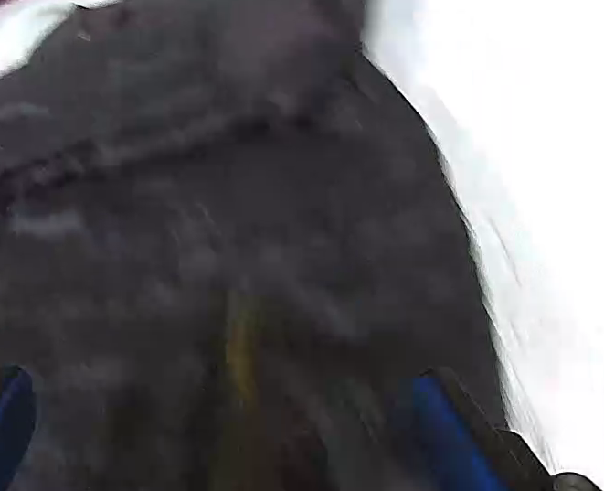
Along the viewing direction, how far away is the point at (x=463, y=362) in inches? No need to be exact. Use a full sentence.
From where the picture was taken, the point at (x=463, y=362) is about 7 inches away.
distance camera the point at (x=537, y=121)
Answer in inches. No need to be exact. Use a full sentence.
The estimated depth of the point at (x=537, y=121) from the camera is 11 inches.
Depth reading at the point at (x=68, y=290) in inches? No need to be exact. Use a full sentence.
Relative to the camera, the point at (x=68, y=290) sits at a depth of 10 inches.
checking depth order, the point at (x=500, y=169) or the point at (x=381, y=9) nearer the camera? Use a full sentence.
Comparing how far the point at (x=500, y=169) and the point at (x=381, y=9) are from the camera, the nearer is the point at (x=500, y=169).
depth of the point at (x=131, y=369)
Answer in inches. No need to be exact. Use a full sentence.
The estimated depth of the point at (x=131, y=369) from the camera is 9 inches.
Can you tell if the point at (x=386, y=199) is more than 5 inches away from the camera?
yes
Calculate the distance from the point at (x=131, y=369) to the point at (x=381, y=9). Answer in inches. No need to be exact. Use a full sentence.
The distance of the point at (x=131, y=369) from the point at (x=381, y=9) is about 12 inches.
